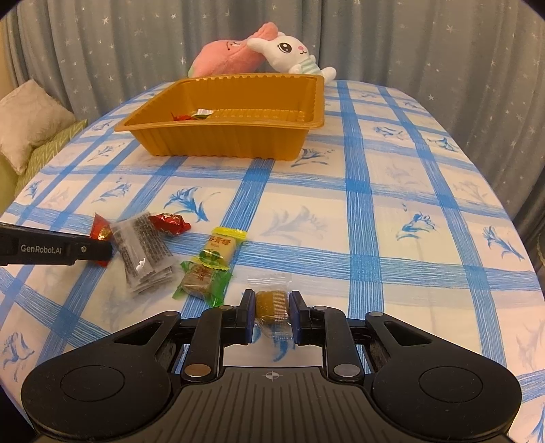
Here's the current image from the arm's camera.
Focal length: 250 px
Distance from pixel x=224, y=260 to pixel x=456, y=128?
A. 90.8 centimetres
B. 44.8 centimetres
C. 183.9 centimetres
A
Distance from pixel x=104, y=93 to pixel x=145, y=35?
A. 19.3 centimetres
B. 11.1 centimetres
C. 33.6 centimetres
C
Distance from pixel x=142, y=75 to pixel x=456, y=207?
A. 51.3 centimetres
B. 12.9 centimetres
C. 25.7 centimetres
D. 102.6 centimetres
D
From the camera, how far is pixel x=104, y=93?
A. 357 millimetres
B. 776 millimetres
B
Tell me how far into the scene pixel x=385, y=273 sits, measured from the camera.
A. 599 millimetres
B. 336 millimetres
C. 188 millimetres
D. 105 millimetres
C
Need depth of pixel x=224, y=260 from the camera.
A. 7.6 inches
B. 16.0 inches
A
